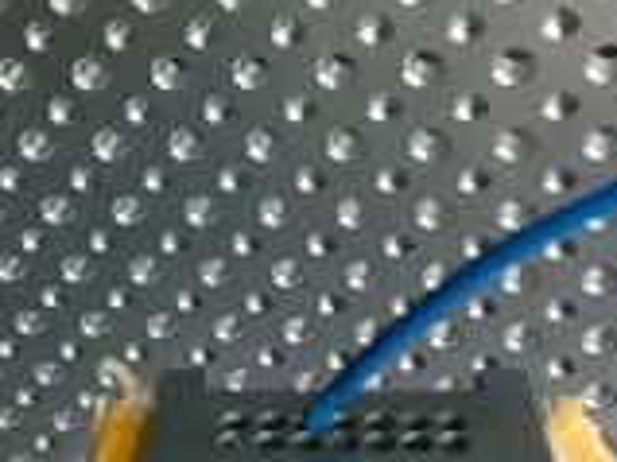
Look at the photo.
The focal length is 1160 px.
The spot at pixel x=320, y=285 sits 310mm from the camera.
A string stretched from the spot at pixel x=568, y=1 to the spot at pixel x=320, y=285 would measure 102mm.
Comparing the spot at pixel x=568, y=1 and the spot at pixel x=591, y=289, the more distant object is the spot at pixel x=591, y=289.
